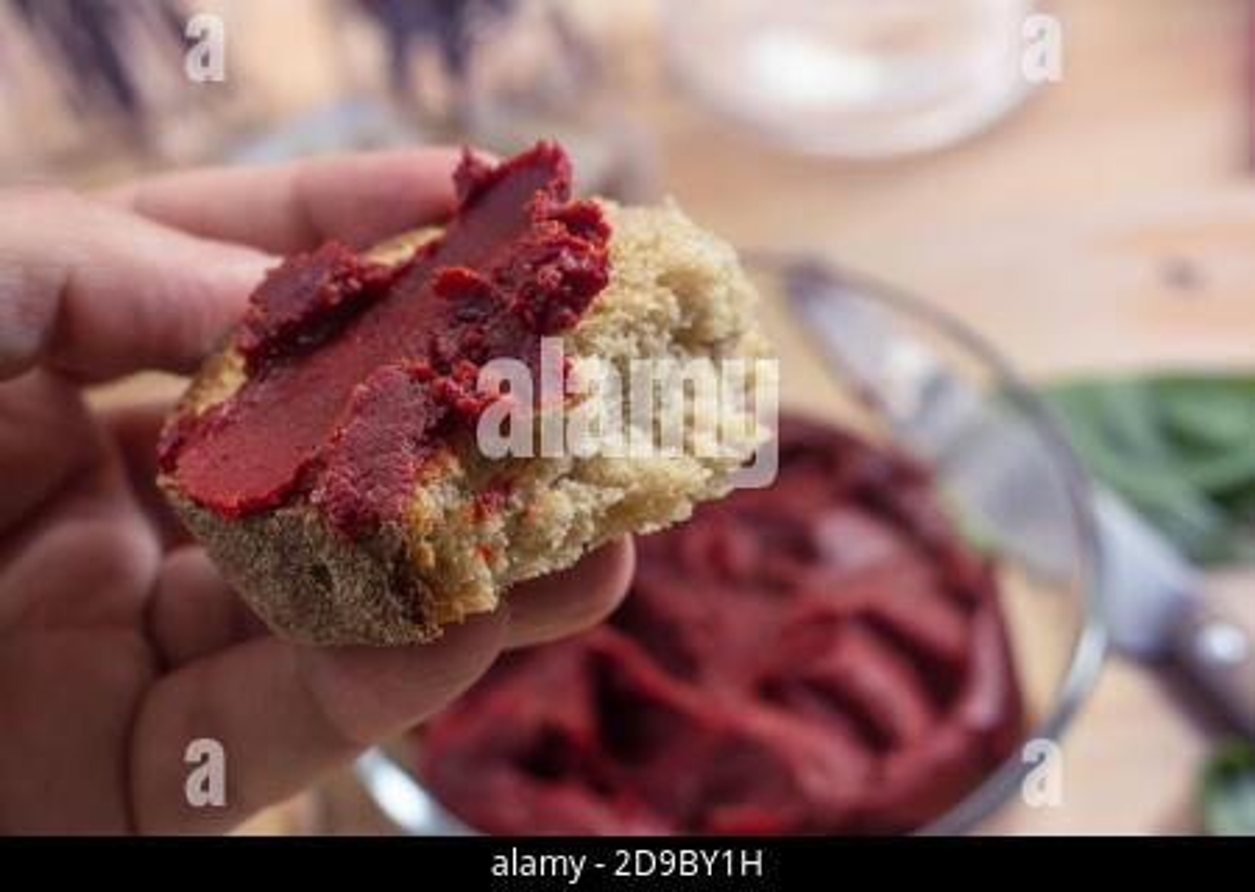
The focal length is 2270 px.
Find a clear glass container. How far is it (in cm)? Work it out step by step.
Location: (1022, 583)
Edge pixels: (330, 829), (1072, 461)
Size in the image = sqrt((1072 - 330)^2 + (829 - 461)^2) = 828 px
Real size: about 15.2 cm
Distance = focal length * real size / size in the image = 2270 * 15.2 / 828 = 41.7 cm
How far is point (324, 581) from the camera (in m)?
0.319
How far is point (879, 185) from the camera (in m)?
0.533
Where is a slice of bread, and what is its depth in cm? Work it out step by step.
Location: (539, 491)
Edge pixels: (260, 614), (751, 308)
Size in the image = sqrt((751 - 260)^2 + (614 - 308)^2) = 579 px
Real size: about 8.2 cm
Distance = focal length * real size / size in the image = 2270 * 8.2 / 579 = 32.1 cm
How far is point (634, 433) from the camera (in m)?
0.328
